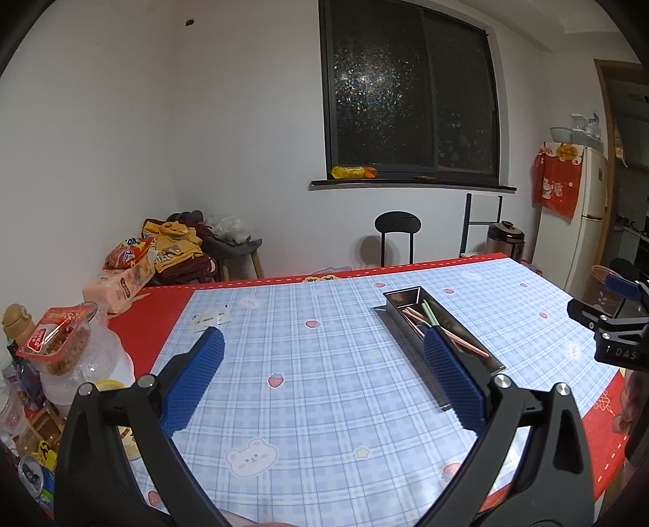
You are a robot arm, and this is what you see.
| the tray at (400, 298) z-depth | 53.2 centimeters |
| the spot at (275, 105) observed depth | 113.6 centimeters |
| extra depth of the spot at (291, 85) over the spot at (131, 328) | 64.8 centimeters |
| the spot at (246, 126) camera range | 115.3 centimeters |
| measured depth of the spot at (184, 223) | 100.9 centimeters |
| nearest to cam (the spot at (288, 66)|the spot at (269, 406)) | The spot at (269, 406) |
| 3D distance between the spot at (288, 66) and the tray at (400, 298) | 130.6 centimeters |
